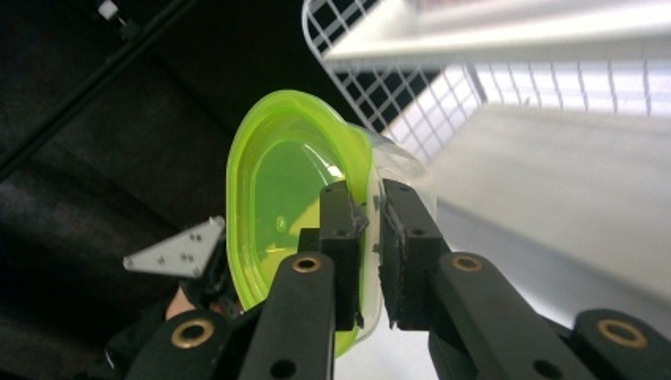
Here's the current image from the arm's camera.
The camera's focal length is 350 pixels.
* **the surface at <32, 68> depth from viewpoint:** 87.7 cm.
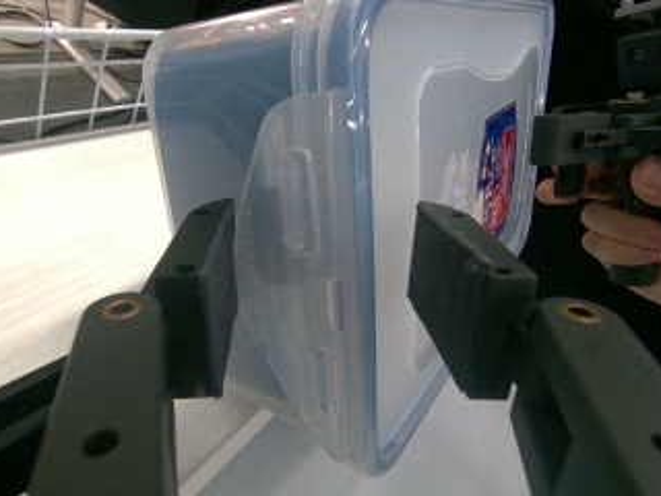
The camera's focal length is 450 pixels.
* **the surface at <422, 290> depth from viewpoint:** 10.9 cm.
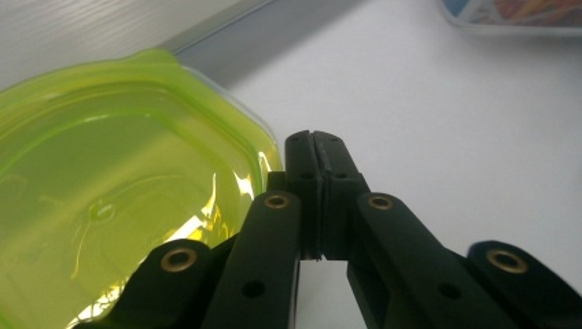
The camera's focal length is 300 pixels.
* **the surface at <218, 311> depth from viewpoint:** 4.8 cm.
